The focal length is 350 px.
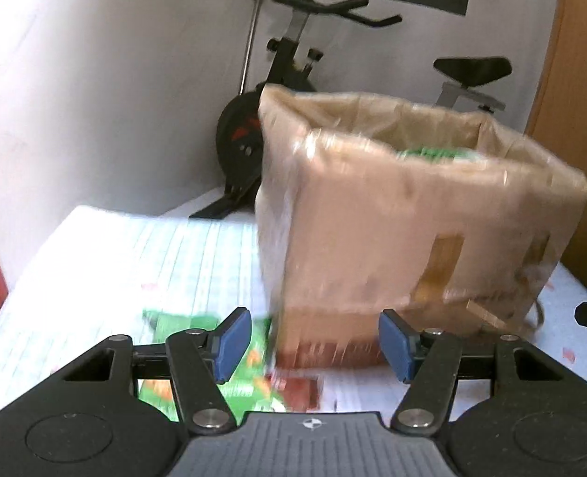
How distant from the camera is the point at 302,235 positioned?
0.752 feet

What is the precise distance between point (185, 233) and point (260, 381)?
1.015 feet

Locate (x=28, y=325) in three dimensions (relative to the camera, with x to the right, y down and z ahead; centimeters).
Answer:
(-31.3, 10.1, 31.4)

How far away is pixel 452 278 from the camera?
269mm

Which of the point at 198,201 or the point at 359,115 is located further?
the point at 198,201

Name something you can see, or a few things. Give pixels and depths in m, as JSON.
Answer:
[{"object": "exercise bike", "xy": [284, 71], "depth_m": 1.140}, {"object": "red-brown packet", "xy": [300, 387], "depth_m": 0.311}, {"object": "tall cardboard box", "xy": [419, 224], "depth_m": 0.233}, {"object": "table", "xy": [135, 252], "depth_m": 0.456}, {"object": "green snack packet", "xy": [247, 377], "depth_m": 0.260}]

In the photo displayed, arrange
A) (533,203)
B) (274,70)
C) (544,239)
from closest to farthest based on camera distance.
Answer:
1. (533,203)
2. (544,239)
3. (274,70)

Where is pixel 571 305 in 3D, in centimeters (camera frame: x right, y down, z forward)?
(45.6, 11.2, 43.8)

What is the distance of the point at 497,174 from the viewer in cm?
21.3

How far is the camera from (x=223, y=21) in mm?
1242

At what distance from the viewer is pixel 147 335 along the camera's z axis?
34.1 cm

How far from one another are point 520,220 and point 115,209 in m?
1.272

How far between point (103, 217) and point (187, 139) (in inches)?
36.58

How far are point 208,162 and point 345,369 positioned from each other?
135.6 centimetres

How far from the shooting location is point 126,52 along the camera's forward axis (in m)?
0.954

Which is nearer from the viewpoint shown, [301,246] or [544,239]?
[301,246]

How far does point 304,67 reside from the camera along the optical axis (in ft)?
3.640

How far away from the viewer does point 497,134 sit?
0.378 metres
